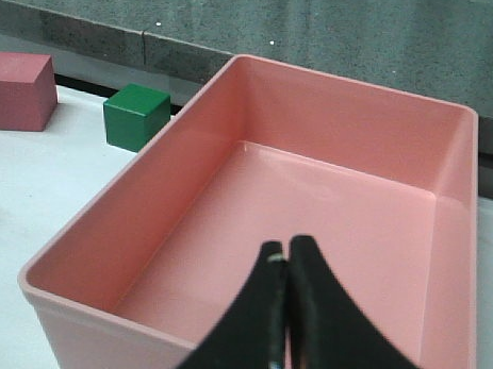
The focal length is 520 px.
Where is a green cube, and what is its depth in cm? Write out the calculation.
Location: (137, 111)
Opposite edges: (126, 148), (143, 86)
Apparent size = √((143 − 126)² + (148 − 86)²) = 64 px
Real size ≈ 6.7 cm
Depth = focal length × real size / apparent size = 520 × 6.7 / 64 = 54.4 cm
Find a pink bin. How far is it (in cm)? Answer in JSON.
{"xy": [280, 152], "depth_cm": 56.1}
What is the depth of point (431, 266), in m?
0.435
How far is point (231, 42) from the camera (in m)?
0.563
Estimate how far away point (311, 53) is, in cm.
56.7
